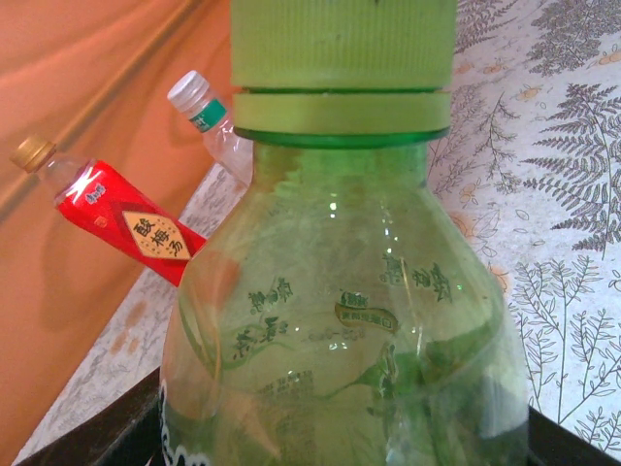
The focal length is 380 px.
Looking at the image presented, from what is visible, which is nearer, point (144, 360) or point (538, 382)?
point (538, 382)

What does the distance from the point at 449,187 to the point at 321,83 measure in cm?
26.5

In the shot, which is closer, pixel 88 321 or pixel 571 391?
pixel 571 391

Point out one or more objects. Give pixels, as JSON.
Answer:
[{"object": "green bottle", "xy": [340, 320]}]

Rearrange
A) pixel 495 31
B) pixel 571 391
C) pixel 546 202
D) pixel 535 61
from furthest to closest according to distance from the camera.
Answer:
pixel 495 31 → pixel 535 61 → pixel 546 202 → pixel 571 391

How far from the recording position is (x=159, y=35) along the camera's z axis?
0.620 metres

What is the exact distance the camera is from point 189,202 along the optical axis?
618 mm

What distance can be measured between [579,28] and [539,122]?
0.113 meters

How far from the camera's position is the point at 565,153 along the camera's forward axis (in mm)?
263

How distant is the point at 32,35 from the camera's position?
496mm

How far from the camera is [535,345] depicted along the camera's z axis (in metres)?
0.204

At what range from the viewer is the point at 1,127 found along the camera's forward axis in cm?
47.7

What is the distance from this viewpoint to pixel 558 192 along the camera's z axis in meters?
0.248

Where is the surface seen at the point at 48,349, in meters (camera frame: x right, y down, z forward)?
(-0.363, 0.163, 0.517)

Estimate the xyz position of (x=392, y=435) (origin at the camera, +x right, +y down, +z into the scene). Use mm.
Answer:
(13, 33, 61)

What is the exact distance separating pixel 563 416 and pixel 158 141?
630mm

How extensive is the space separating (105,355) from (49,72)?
389mm

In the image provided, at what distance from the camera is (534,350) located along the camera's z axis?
0.203 meters
